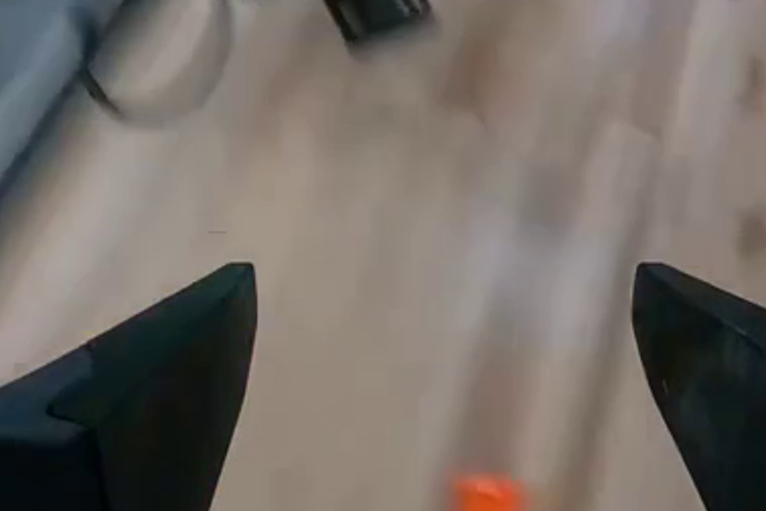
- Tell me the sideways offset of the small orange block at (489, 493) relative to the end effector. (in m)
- 0.042 metres right
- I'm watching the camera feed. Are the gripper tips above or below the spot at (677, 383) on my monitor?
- above
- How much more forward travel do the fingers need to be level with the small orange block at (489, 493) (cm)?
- approx. 17.8 centimetres
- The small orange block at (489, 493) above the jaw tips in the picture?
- no
